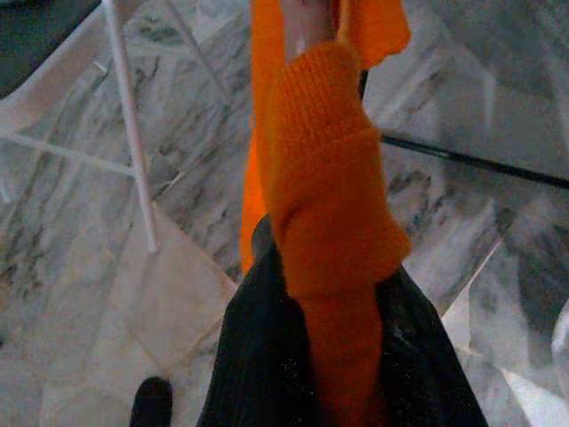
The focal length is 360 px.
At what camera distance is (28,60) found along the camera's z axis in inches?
17.54

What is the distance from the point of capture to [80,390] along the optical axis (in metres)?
0.66

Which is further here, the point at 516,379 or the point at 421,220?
the point at 421,220

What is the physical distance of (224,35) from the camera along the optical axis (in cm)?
99.4

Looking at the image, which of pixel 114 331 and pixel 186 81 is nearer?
pixel 114 331

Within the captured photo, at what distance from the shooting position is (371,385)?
0.06 metres

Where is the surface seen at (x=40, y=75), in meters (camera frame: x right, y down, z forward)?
(-0.297, -0.162, 0.438)

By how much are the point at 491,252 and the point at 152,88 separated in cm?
87.3

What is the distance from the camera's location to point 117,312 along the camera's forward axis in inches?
27.99

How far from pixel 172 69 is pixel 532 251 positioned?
3.053 ft

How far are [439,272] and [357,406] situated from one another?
2.200 feet

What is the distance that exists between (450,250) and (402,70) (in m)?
0.45

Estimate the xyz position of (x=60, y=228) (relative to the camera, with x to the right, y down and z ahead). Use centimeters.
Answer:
(-50.3, 4.4, 80.7)

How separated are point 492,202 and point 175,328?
0.66 metres

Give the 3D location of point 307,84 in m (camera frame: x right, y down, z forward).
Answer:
(0.004, -0.020, 0.059)

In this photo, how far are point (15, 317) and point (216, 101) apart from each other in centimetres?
64.0

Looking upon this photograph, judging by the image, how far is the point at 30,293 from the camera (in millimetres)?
754

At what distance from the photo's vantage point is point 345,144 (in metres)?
0.06

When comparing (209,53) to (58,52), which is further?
(209,53)

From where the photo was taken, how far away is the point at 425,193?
0.73 meters

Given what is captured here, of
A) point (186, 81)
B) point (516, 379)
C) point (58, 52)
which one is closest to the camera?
point (58, 52)

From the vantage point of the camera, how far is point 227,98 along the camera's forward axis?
89.6 cm

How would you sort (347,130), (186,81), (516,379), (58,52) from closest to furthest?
(347,130)
(58,52)
(516,379)
(186,81)
